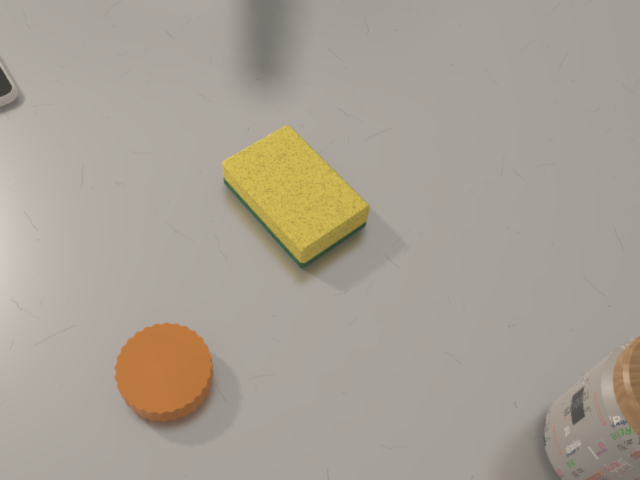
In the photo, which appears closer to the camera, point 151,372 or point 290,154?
point 151,372

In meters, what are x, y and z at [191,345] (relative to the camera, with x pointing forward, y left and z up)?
(0.412, 0.078, -0.064)

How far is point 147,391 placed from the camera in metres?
0.40

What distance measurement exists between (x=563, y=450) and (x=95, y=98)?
0.42 meters

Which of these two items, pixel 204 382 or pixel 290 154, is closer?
pixel 204 382

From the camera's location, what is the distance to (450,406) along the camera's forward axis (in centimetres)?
42.1

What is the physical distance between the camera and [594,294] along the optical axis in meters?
0.47

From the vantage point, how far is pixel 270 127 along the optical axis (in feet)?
1.73

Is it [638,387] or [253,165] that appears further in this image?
[253,165]

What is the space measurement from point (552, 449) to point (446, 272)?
13.4 cm

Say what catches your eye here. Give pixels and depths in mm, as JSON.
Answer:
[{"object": "cap", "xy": [164, 372], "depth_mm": 402}]

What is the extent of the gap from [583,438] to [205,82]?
379mm

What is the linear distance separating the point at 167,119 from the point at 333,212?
161mm

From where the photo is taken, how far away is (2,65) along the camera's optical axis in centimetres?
53.2

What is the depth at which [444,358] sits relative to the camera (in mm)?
437

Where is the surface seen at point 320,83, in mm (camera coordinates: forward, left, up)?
(557, 0, 128)

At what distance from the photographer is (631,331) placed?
45.8cm

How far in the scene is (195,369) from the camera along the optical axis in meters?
0.40
